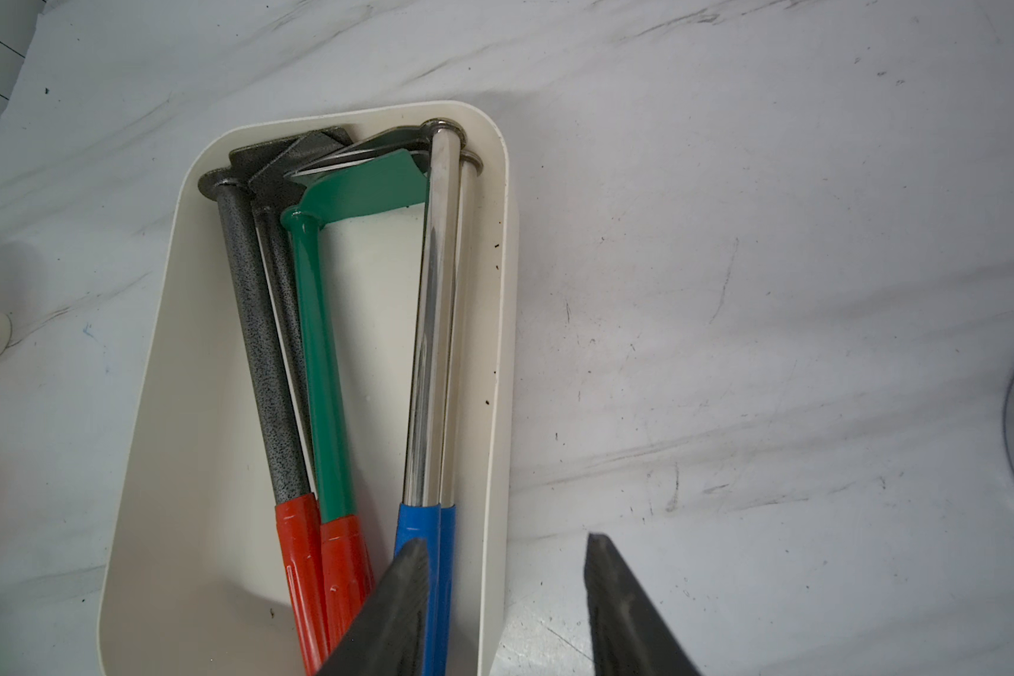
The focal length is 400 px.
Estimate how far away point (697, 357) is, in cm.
28.1
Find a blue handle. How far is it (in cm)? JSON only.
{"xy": [420, 519], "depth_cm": 24.0}
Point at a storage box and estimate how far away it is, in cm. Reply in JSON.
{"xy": [194, 625], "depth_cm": 29.2}
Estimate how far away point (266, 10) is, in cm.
43.5
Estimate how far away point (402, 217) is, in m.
0.34
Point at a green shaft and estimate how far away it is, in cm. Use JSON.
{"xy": [325, 396], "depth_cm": 28.8}
